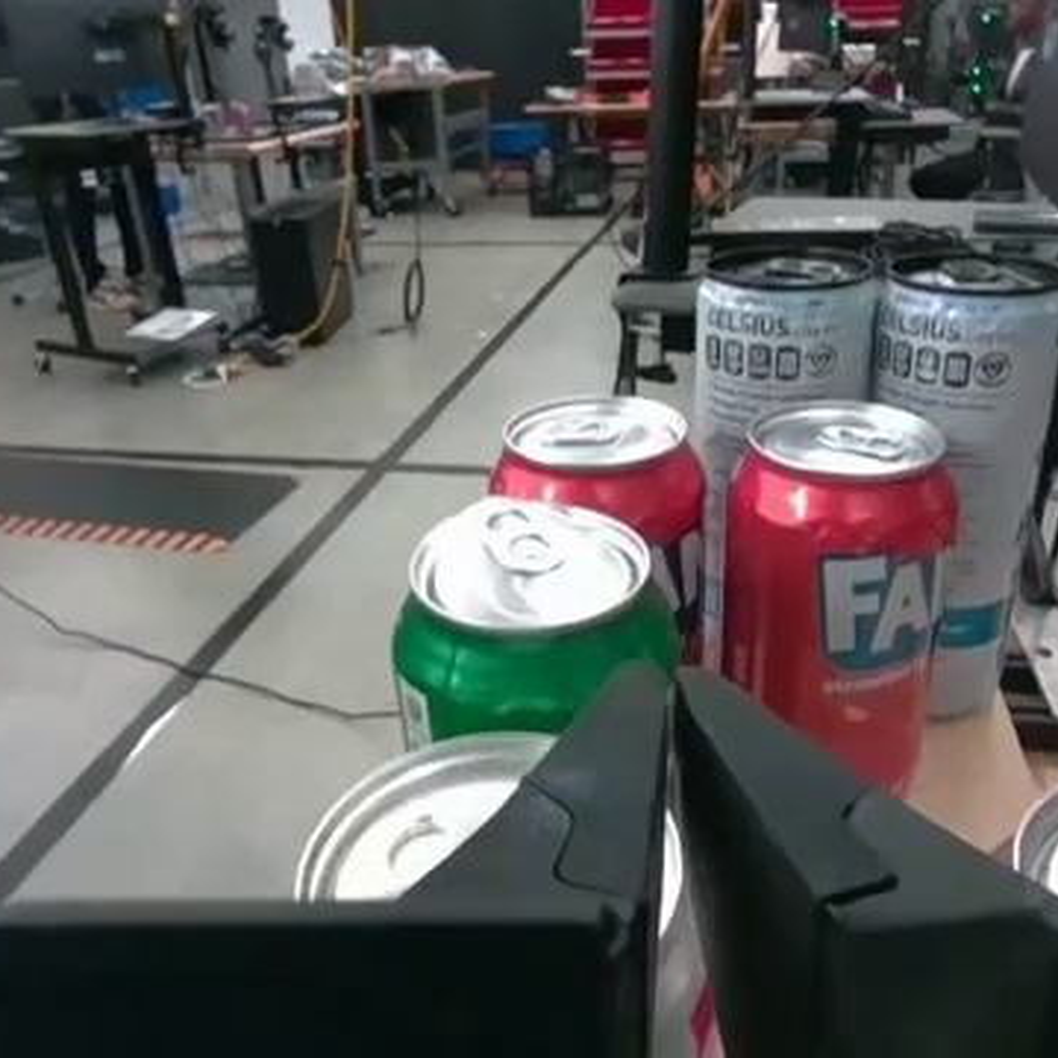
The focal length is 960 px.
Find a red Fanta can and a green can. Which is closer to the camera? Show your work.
Red Fanta can: at (839, 624), depth ≈ 25.6 cm
Green can: at (527, 612), depth ≈ 19.0 cm
Compare the depths: 19.0 < 25.6
Closer: green can
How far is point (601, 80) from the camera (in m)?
6.40
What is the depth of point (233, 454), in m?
3.11
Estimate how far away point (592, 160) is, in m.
6.29
